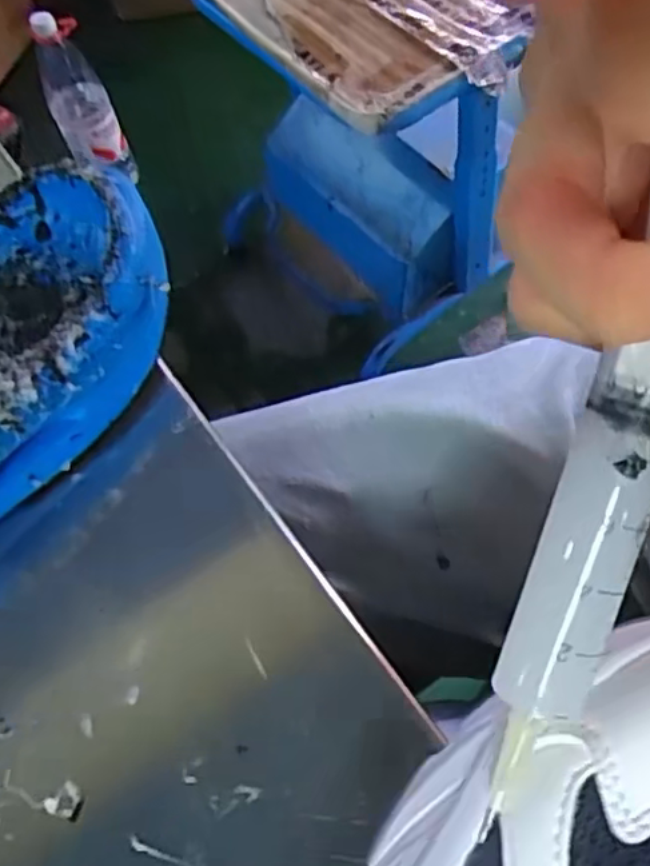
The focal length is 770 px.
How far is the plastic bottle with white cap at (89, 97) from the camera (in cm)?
127.1
